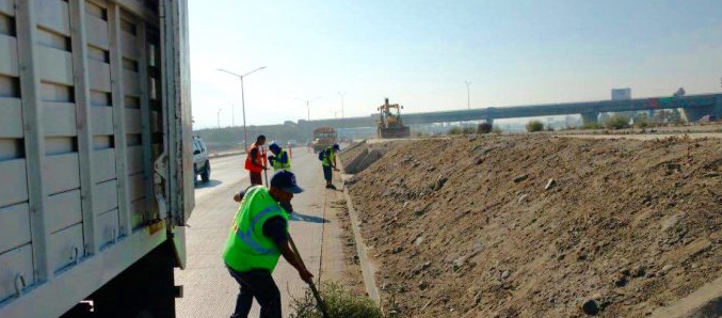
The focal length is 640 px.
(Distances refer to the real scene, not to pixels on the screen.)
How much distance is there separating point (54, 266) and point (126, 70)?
1524mm

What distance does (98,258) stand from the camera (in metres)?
3.19

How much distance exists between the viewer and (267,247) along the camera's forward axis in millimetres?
4616

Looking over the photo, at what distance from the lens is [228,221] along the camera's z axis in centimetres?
1305

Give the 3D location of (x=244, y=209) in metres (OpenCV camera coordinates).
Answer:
(-0.84, 0.37, 4.66)

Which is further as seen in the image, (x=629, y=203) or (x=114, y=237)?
(x=629, y=203)

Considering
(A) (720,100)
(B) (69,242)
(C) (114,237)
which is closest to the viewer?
(B) (69,242)

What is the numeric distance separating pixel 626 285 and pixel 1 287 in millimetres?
3831

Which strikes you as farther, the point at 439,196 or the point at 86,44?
the point at 439,196

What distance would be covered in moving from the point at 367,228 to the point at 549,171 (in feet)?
13.6

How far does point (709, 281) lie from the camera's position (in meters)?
4.04

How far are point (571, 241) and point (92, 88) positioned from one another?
4136 millimetres

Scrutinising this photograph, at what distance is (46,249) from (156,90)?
190cm

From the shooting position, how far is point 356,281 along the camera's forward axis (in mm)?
8023

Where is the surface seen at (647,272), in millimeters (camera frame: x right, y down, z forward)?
(2012, 797, 4483)

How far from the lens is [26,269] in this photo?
249 cm

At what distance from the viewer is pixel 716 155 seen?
20.4 feet

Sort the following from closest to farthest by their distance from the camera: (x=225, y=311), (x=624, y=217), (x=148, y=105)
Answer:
(x=148, y=105)
(x=624, y=217)
(x=225, y=311)

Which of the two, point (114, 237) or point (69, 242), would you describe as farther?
point (114, 237)

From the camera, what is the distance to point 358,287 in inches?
302

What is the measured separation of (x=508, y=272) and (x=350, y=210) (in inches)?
345

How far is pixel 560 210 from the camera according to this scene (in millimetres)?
6577

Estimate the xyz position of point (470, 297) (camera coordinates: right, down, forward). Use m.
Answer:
(0.99, 1.25, 5.80)
